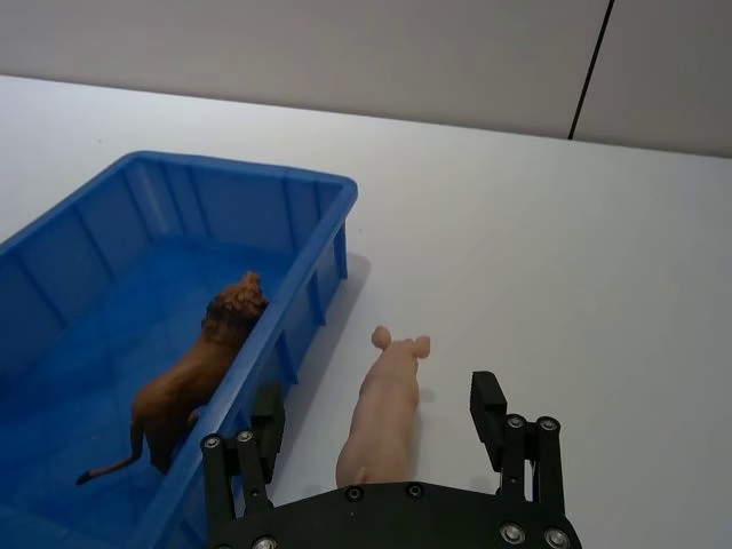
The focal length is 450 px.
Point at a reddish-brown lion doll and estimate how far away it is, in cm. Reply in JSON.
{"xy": [204, 368], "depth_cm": 21.3}
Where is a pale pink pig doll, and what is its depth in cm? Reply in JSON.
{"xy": [388, 395], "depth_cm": 20.4}
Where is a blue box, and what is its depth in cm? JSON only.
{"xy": [109, 240], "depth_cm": 31.5}
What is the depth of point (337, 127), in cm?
51.6
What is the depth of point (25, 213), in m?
0.404
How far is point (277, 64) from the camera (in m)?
0.536
